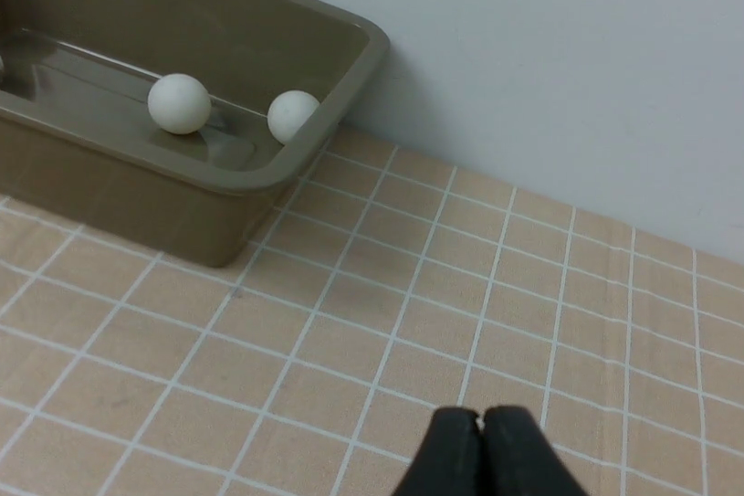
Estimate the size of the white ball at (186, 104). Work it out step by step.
Real size: about 3.9 cm
Endpoints: (148, 104), (210, 104)
Size in the image = 210 - 148 = 62 px
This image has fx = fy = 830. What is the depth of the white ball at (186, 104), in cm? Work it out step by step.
Depth = focal length * real size / size in the image = 830 * 3.9 / 62 = 52.2 cm
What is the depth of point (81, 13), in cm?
60.6
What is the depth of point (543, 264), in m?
0.576
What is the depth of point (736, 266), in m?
0.637
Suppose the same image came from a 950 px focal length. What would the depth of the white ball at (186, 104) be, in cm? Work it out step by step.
Depth = focal length * real size / size in the image = 950 * 3.9 / 62 = 59.8 cm
